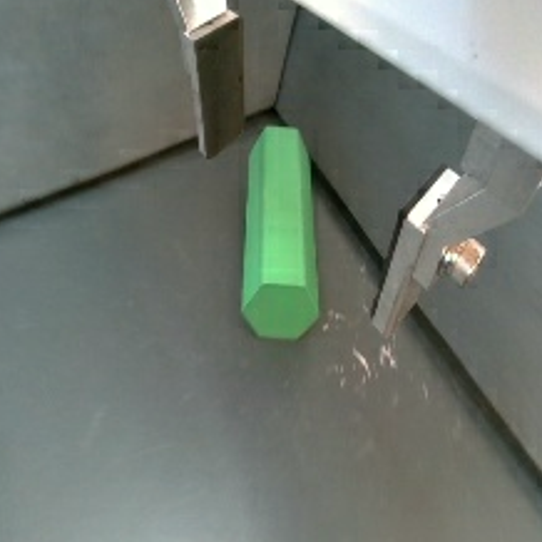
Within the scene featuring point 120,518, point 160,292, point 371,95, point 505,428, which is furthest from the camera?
point 371,95

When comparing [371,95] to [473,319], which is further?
[371,95]

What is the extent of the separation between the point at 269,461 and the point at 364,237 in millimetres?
131

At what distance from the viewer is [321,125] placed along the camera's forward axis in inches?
11.26

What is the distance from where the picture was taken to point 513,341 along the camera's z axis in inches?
7.47

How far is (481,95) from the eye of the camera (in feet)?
0.22

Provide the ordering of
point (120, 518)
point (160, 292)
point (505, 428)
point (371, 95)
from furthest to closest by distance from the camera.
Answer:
point (371, 95) > point (160, 292) > point (505, 428) > point (120, 518)

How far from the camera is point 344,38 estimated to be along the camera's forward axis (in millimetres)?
286

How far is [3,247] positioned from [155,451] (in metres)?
0.15

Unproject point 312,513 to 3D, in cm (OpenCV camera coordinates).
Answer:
(1.9, 8.2, 17.2)

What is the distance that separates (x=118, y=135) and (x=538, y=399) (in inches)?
10.90

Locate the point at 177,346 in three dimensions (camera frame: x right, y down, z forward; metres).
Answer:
(-0.051, 0.032, 0.214)

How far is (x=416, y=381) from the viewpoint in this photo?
0.21 m

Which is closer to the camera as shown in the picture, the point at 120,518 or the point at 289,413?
the point at 120,518

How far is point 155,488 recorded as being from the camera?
6.92 inches

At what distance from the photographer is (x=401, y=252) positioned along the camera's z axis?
0.11 metres

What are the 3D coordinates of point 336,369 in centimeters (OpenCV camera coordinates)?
(3.6, 4.0, 21.0)

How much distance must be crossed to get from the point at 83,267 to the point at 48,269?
21mm

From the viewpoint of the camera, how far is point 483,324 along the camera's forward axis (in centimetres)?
19.9

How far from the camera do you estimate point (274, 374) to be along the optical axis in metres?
0.21

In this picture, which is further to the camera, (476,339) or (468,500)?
(476,339)

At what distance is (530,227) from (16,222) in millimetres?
306

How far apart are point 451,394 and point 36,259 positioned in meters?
0.25
